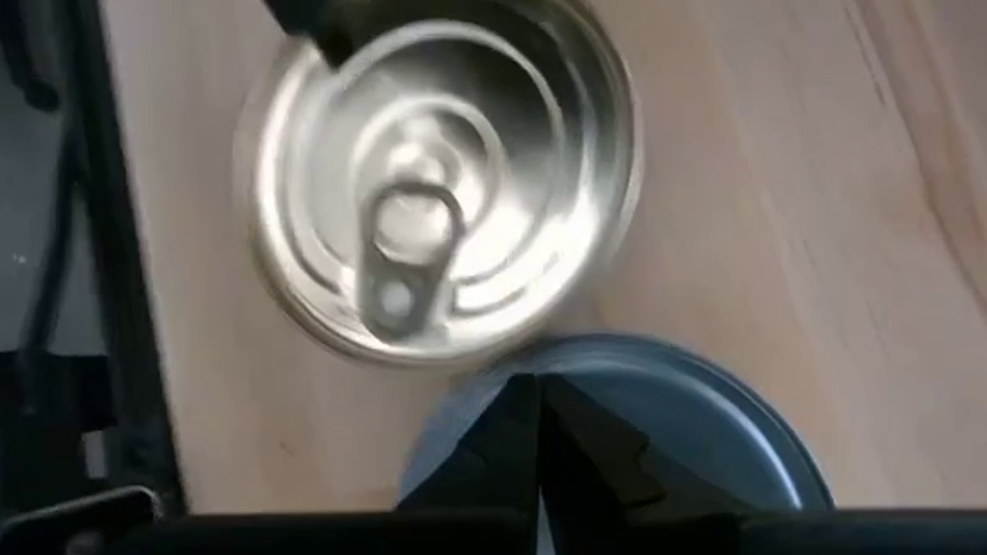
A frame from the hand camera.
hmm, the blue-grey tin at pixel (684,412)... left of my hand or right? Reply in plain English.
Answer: Relative to the end effector, the blue-grey tin at pixel (684,412) falls on the right.
